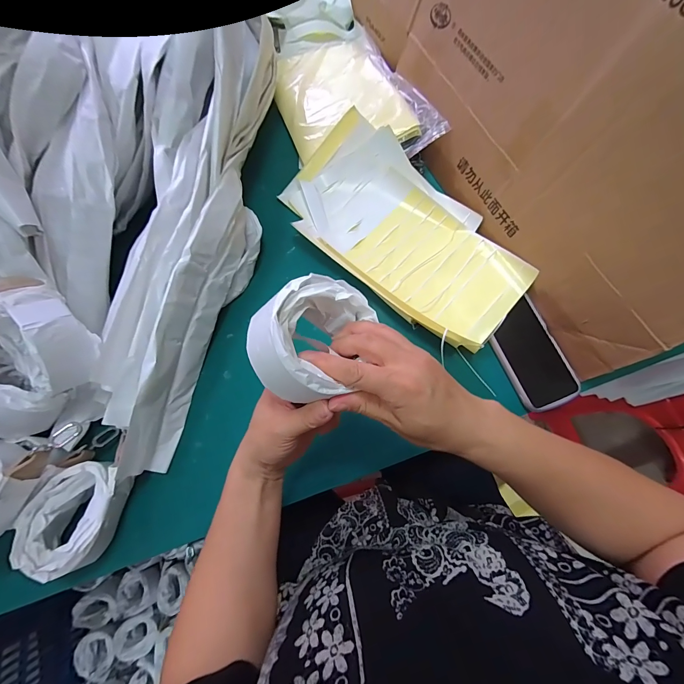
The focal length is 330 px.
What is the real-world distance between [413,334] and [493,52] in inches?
14.67

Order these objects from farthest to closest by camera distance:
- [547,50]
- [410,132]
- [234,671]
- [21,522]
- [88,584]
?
[88,584] → [410,132] → [547,50] → [21,522] → [234,671]

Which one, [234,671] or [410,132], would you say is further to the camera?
[410,132]

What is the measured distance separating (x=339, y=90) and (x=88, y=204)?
43.6 centimetres

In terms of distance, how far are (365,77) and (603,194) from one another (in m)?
0.437

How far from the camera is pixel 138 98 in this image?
448 millimetres

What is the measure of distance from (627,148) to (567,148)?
59 mm

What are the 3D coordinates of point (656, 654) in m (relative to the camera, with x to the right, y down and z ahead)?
(0.155, 0.154, 0.162)

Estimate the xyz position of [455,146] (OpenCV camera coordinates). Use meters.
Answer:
(0.174, -0.299, 0.504)

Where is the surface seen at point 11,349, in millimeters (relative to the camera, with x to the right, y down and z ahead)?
(-344, 8, 343)

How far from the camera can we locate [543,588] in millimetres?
205

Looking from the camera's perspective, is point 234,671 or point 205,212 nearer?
point 234,671

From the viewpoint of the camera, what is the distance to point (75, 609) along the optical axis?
0.823 metres

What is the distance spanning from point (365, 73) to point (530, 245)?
0.419 meters

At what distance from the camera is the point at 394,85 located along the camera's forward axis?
1.864 ft

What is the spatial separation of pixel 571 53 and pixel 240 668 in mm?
648

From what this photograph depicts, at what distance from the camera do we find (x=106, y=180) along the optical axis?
15.39 inches

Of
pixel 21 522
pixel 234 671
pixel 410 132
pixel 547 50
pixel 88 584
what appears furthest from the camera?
pixel 88 584

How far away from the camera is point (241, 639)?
0.273 m

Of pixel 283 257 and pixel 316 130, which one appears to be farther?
pixel 316 130

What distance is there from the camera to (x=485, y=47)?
1.406 ft

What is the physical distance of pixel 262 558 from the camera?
298mm

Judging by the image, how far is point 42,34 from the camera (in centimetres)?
39.0
